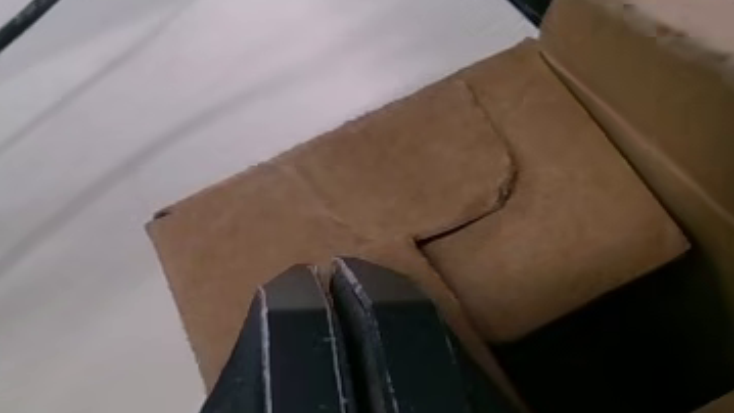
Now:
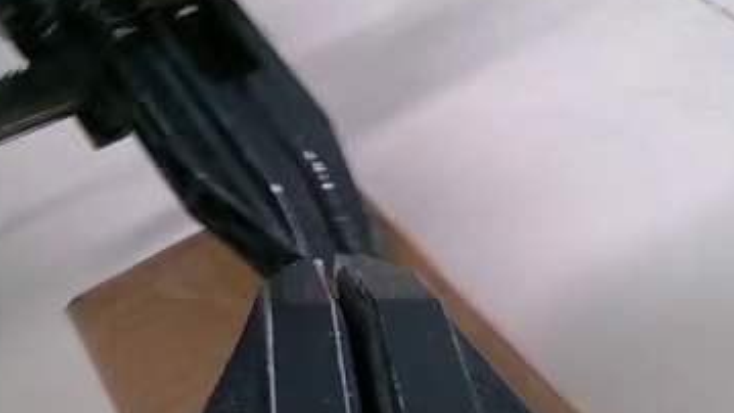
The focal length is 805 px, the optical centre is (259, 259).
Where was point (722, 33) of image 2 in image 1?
out of view
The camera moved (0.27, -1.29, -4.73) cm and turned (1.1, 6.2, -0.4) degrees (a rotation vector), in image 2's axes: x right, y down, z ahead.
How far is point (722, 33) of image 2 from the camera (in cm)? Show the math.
Same point in image 1: out of view, so can't triangulate
Depth by eye ≈ 27.5 cm
